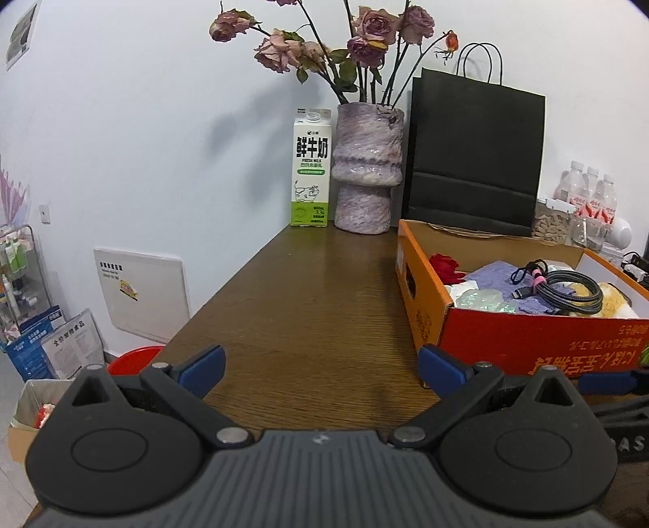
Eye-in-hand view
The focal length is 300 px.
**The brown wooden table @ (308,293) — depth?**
0.338 m

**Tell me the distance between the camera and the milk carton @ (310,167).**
0.543 m

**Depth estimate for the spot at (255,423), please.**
0.172 m

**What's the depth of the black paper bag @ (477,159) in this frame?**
0.466 m

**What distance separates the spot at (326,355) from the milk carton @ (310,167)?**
0.402 m

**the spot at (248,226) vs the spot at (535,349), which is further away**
The spot at (248,226)

